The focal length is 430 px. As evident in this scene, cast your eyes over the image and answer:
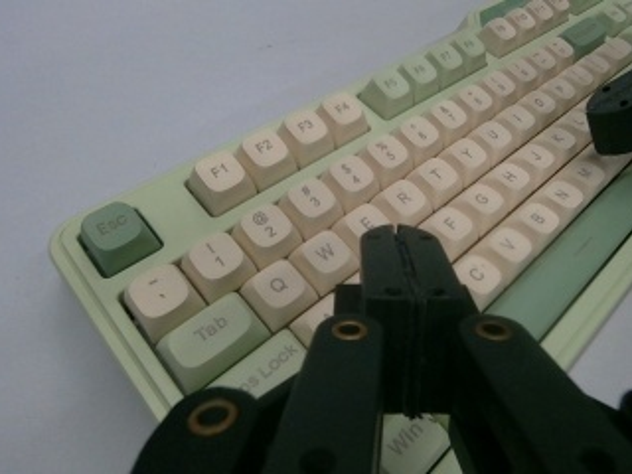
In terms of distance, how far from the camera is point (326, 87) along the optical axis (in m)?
0.244

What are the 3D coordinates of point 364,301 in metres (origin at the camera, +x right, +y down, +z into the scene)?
(0.009, 0.012, 0.078)

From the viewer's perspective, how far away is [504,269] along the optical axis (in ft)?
0.457

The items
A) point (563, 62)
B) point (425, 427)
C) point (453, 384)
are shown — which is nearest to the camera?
point (453, 384)

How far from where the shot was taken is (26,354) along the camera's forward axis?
0.495 ft

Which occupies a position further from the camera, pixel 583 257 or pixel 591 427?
pixel 583 257

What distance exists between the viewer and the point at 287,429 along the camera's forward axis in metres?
0.053

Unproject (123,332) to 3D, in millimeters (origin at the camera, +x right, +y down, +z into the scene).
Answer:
(-55, 27, 127)

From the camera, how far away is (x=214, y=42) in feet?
0.876

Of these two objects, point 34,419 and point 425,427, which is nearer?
point 425,427

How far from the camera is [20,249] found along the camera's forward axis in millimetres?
175

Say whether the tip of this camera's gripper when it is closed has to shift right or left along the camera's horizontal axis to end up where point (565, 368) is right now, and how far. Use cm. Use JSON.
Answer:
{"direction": "right", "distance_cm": 6.0}

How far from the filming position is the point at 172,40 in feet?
0.876

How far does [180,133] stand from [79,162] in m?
0.047

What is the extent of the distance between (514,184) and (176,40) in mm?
217

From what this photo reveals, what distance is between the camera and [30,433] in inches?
5.36

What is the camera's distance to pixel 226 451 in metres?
0.054

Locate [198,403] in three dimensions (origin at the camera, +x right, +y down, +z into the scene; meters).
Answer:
(-0.016, 0.023, 0.062)

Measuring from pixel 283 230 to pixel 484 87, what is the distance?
12.4 cm

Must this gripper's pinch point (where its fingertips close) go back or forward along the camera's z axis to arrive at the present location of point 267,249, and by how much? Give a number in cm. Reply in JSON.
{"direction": "forward", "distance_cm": 2.6}

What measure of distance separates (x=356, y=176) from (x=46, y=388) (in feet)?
0.407

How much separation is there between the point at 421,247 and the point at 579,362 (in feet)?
0.344

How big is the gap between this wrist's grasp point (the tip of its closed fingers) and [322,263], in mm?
30

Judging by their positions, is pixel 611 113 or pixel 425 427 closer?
pixel 425 427

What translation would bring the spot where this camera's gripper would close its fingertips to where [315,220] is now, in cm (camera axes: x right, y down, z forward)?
(-1.9, -1.3, 3.3)

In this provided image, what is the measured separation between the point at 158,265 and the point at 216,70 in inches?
6.01

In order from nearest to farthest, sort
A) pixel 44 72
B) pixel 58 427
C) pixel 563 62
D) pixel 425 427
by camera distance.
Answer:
pixel 425 427
pixel 58 427
pixel 563 62
pixel 44 72
